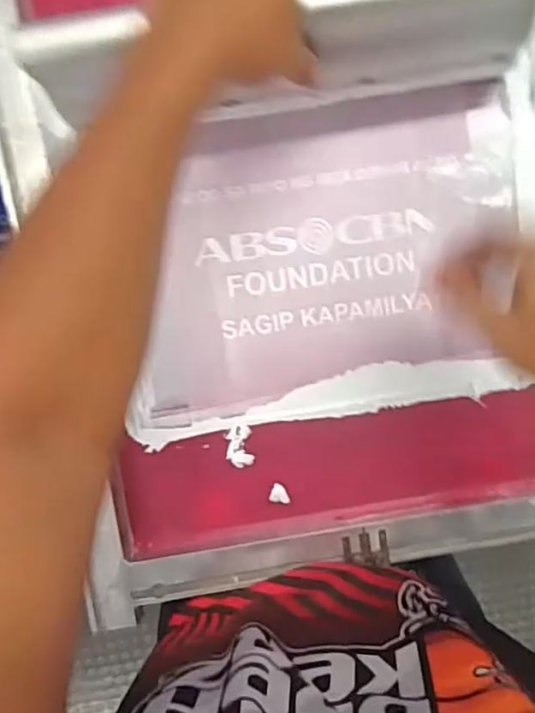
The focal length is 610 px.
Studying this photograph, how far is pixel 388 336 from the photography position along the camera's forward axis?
0.526 metres

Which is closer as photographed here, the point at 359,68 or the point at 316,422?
the point at 359,68

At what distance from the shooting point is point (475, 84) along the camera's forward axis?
515 mm

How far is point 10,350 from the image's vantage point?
0.893 ft

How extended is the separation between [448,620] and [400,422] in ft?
0.654

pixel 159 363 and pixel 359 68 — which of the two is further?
pixel 159 363

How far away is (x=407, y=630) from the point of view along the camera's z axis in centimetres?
38.0

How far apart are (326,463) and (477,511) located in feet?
0.454

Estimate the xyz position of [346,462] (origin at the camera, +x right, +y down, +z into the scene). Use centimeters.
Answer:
(7.3, 9.7, 54.0)

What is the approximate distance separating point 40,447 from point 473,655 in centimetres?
25.8

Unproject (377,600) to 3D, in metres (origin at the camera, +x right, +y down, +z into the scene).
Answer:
(0.079, 0.175, 0.421)

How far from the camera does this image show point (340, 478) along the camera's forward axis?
54.2cm

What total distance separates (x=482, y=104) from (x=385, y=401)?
10.45 inches

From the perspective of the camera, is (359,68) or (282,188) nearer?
(359,68)

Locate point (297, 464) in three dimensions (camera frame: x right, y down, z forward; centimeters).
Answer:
(2.9, 9.7, 53.9)

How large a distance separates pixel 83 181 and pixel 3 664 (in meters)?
0.201

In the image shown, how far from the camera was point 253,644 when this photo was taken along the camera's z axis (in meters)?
0.336

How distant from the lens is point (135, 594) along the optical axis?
1.719 ft

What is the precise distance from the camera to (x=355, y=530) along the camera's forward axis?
0.514 m

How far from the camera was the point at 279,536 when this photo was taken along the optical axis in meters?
0.541

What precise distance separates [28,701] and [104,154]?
0.226 m
